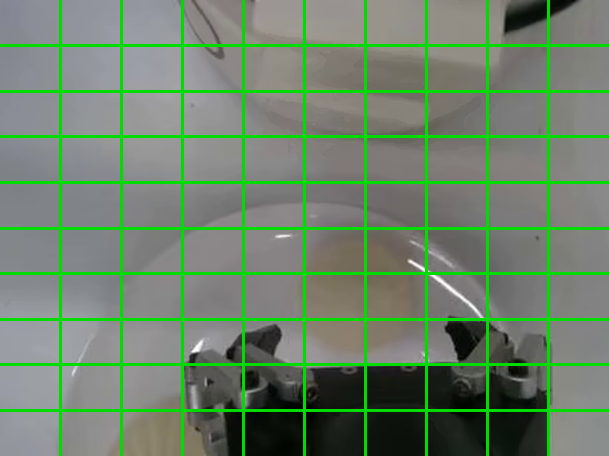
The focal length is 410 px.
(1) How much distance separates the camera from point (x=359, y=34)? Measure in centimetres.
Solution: ~13.4 cm
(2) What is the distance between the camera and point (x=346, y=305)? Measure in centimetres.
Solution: ~29.6 cm
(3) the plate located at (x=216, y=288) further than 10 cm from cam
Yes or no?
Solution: Yes
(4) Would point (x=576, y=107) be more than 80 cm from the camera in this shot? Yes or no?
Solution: No
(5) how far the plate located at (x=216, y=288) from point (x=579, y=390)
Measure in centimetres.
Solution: ~30.0 cm
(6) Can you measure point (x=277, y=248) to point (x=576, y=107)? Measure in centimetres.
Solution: ~29.5 cm
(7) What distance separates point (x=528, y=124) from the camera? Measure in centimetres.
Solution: ~34.1 cm
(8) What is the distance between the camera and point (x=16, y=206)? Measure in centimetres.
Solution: ~31.2 cm
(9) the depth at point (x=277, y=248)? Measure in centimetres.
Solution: ~30.2 cm
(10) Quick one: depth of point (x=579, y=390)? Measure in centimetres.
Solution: ~30.7 cm
